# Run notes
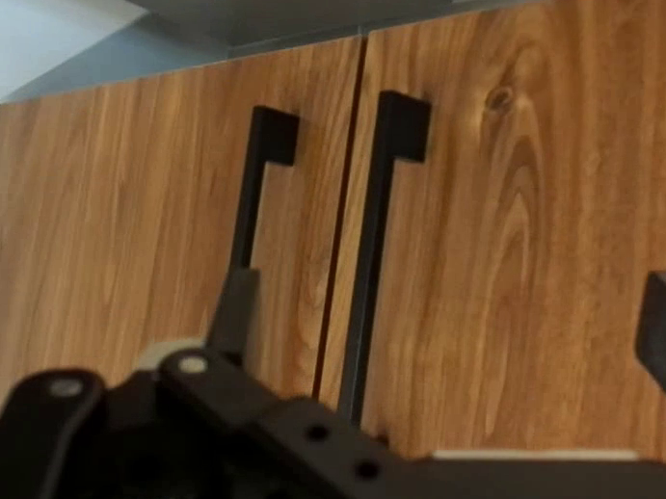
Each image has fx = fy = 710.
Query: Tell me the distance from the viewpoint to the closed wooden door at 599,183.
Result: Around 32.0cm
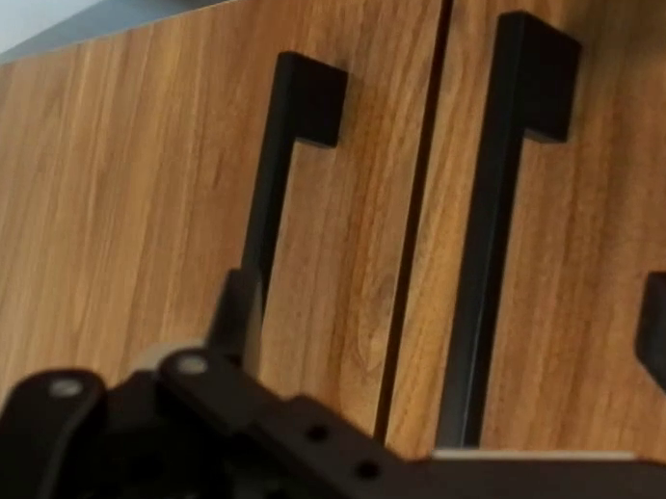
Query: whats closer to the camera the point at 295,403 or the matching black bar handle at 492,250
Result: The point at 295,403
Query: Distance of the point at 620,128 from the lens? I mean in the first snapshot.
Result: Around 31.8cm
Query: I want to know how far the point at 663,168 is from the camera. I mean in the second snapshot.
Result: Around 20.5cm
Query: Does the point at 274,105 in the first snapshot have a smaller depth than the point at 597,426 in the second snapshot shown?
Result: No
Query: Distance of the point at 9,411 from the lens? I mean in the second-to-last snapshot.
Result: Around 10.2cm
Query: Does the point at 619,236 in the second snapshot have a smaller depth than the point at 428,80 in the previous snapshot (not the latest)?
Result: Yes
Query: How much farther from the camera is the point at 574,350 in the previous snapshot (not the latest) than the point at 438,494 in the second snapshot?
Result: 23.9cm
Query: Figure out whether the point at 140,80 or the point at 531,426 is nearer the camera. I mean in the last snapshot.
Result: The point at 531,426
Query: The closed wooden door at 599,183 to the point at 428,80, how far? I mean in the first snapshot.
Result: Around 11.9cm
